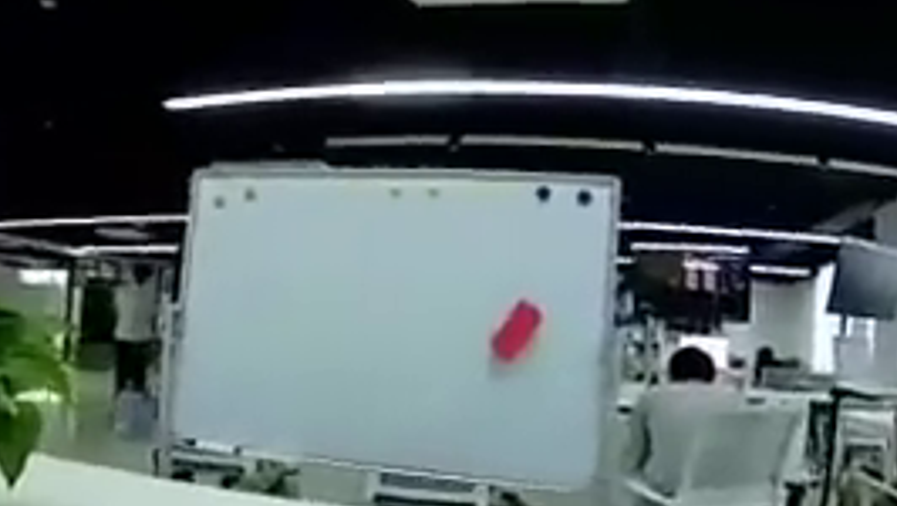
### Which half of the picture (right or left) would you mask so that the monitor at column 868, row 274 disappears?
right

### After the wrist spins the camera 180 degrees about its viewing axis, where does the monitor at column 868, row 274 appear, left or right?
left

